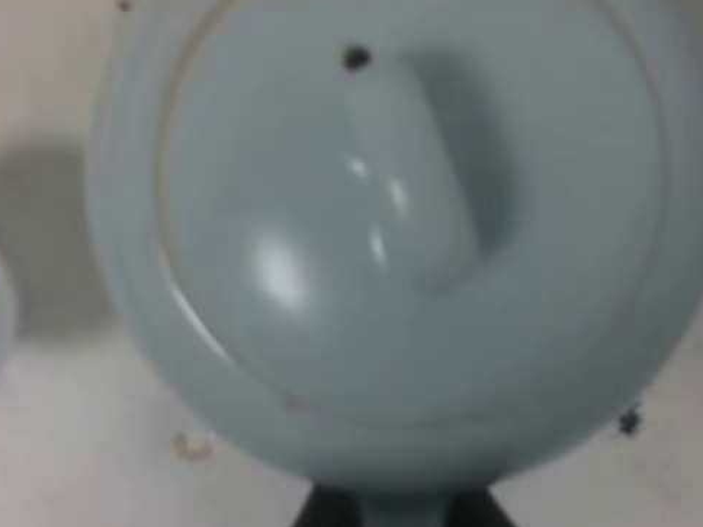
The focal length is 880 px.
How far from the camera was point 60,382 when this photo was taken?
0.242 meters

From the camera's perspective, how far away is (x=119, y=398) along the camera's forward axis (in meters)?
0.242

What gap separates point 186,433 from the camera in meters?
0.242

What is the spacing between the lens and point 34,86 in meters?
0.232

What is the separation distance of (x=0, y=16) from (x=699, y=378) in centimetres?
20.5

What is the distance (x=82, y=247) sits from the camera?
0.237 m

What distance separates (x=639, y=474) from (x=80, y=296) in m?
0.158

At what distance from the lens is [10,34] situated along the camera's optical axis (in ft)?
0.756

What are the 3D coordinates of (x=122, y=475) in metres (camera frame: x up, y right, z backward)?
(-0.058, -0.063, -0.244)

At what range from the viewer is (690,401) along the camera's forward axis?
0.776 feet

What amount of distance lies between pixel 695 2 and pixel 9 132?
17.9cm

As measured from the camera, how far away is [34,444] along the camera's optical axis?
0.244 m

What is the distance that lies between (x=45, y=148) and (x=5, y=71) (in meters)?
0.022

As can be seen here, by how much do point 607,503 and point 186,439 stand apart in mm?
116

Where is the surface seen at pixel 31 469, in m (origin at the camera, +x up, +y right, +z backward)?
(-0.056, -0.088, -0.244)

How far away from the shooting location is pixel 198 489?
0.244m

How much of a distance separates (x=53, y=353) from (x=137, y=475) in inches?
1.59

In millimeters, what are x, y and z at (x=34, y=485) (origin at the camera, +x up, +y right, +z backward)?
(-61, -87, -245)
